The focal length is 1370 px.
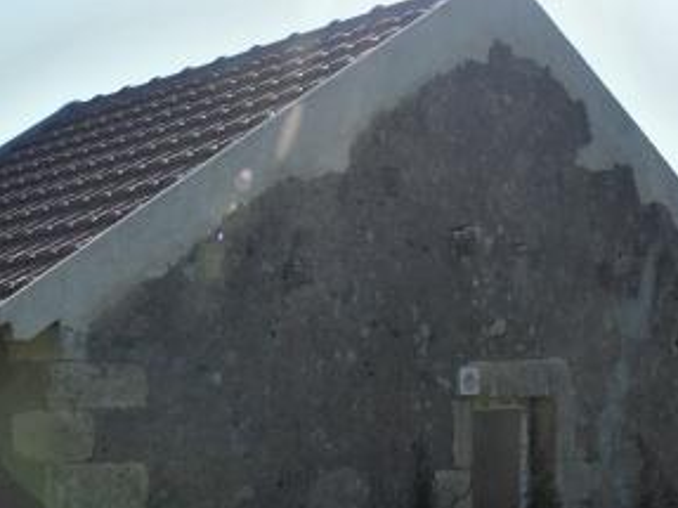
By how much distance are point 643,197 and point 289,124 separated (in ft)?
10.5

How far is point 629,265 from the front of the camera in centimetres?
944

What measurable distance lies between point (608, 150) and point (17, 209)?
3870mm

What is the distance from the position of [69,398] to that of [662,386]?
188 inches

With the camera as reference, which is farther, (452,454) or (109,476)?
(452,454)

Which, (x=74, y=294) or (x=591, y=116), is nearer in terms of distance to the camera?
(x=74, y=294)

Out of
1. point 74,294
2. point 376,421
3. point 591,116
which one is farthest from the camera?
point 591,116

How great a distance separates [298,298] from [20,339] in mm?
1754

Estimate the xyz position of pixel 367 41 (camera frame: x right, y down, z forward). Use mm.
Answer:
(158, -1273, 8505)

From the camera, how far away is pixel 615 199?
9.40 m

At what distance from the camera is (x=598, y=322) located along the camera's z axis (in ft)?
30.1

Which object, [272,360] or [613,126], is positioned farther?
[613,126]

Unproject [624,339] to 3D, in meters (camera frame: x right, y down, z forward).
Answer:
(1.87, 0.57, 9.36)

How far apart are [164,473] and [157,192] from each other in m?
1.44

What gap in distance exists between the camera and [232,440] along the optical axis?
699cm

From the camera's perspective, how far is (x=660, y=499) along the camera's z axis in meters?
9.41

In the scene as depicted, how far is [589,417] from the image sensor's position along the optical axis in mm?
9075

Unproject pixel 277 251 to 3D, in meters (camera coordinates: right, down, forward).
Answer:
(-0.33, -0.01, 7.29)

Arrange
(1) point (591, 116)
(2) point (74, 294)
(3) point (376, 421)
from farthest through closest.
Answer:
(1) point (591, 116) > (3) point (376, 421) > (2) point (74, 294)

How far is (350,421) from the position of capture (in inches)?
297

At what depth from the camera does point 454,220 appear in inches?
326

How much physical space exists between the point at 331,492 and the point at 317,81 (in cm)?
236

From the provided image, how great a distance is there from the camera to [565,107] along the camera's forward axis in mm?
9124
